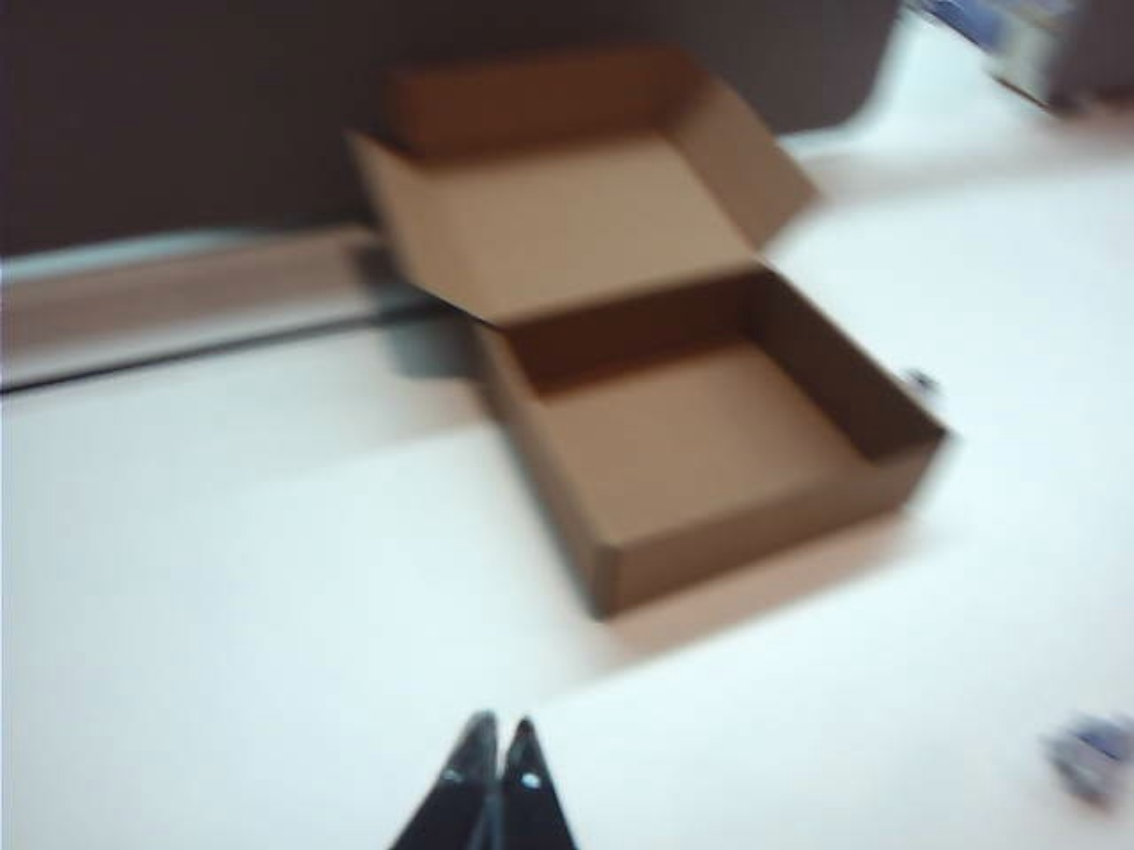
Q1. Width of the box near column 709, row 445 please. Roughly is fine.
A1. 258 mm

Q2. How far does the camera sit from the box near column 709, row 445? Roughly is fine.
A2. 503 mm

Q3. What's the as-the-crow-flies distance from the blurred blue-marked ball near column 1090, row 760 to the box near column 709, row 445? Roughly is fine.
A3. 247 mm

